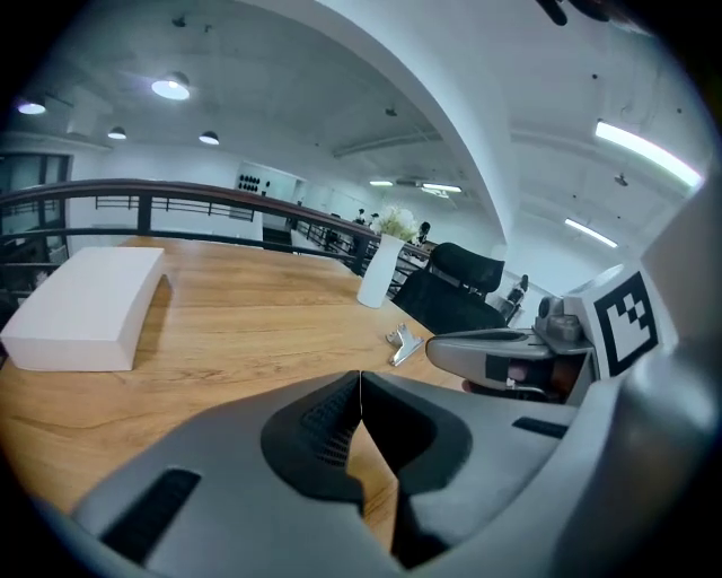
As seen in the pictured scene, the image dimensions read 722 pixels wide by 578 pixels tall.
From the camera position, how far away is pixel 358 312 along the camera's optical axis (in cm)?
50.3

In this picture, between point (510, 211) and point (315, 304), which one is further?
point (510, 211)

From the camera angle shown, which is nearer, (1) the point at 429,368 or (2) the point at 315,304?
(1) the point at 429,368

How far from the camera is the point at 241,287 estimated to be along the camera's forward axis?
39.0 cm

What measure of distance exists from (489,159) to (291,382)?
2.79 metres

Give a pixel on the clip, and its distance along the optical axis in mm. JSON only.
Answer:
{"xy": [403, 344], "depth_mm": 381}

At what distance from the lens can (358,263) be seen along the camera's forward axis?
1.24 meters

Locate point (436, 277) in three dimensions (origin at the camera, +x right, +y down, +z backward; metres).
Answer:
(0.381, -0.055, -0.813)

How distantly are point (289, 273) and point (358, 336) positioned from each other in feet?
1.14

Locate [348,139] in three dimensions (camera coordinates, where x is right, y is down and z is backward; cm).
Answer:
(-35.4, -436.5, -406.1)

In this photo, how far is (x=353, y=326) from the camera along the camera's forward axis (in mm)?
420

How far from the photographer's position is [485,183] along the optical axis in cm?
168.6

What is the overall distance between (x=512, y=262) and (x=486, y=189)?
3.01 m

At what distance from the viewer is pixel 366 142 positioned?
400.5 centimetres

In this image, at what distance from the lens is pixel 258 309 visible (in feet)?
1.12

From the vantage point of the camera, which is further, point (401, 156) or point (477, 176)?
point (401, 156)

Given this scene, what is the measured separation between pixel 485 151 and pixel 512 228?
3.29 m

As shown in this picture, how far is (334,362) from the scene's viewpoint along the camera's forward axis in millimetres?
289
